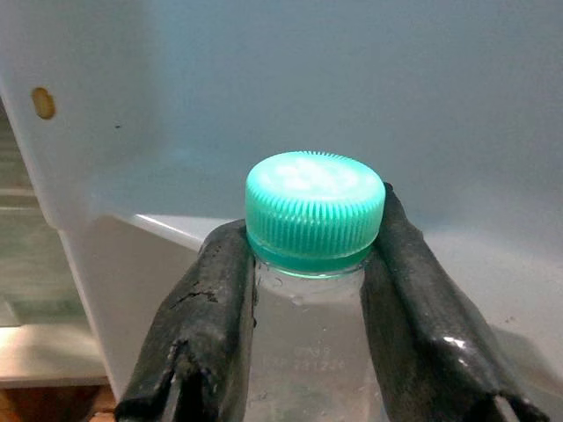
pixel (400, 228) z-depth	7.7 cm
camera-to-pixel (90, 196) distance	18.3 cm
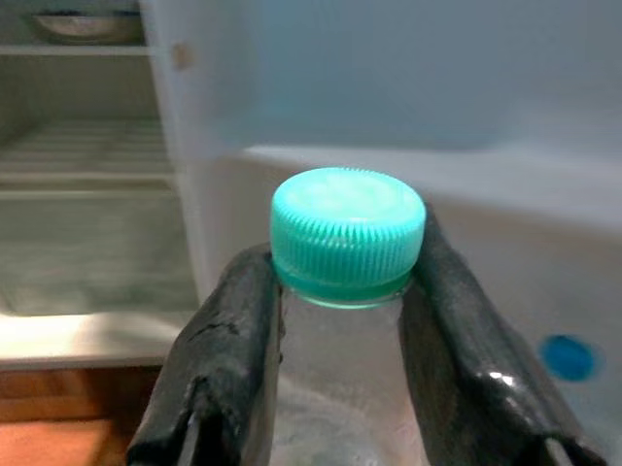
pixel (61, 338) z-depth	59.6 cm
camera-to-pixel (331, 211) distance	7.1 cm
